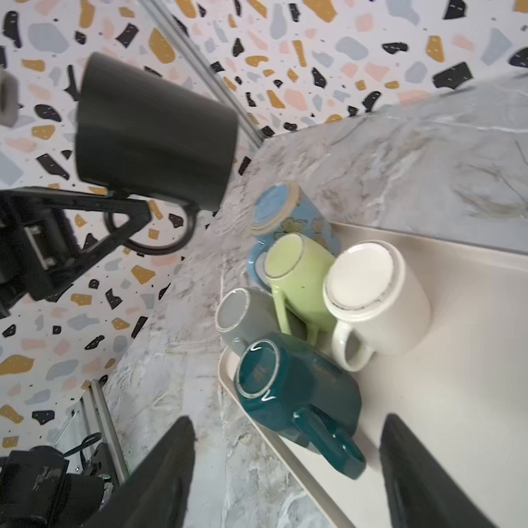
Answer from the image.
Give me a length estimate for the teal mug near column 298, row 394.
(A) 4.8 centimetres
(B) 12.7 centimetres
(C) 3.0 centimetres
(D) 7.8 centimetres
Answer: (B)
Is the black mug near column 154, row 144 farther from the camera than the tray near column 512, row 391, or is it the other way around?
(A) the black mug
(B) the tray
Answer: (B)
